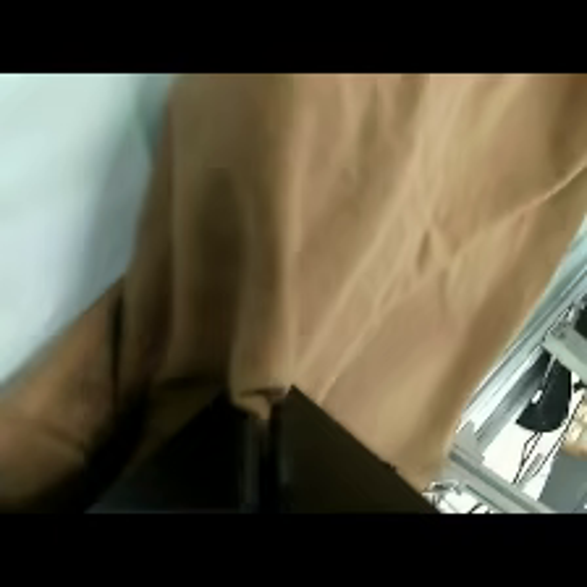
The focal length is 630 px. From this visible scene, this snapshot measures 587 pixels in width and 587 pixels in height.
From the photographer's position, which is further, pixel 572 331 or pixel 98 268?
pixel 572 331

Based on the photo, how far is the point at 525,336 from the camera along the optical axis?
1.838ft

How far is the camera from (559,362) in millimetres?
629

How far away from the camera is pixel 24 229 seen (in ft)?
0.481

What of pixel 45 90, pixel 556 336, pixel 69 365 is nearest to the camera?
pixel 45 90

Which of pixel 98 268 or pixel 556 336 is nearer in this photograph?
pixel 98 268

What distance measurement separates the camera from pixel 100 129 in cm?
14.8

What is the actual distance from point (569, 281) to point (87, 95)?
21.58 inches

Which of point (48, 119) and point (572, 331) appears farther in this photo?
point (572, 331)

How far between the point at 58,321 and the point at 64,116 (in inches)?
2.14

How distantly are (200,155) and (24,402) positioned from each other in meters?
0.081

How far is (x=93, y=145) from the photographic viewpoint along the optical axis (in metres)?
0.148

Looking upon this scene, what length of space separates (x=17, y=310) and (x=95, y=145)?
0.045 metres

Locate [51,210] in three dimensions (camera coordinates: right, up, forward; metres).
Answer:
(-0.053, 0.022, 0.149)

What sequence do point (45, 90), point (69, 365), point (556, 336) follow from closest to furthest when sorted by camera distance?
point (45, 90) < point (69, 365) < point (556, 336)

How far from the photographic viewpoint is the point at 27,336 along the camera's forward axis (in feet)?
0.532

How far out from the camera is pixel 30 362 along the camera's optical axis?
0.545ft

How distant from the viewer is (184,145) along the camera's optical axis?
163 mm

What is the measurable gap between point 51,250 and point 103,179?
0.022 m

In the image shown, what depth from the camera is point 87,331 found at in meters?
0.174

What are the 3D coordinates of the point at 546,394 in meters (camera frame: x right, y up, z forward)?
(0.281, -0.094, 0.649)

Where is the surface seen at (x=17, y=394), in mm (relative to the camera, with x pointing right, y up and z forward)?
(-68, -24, 168)
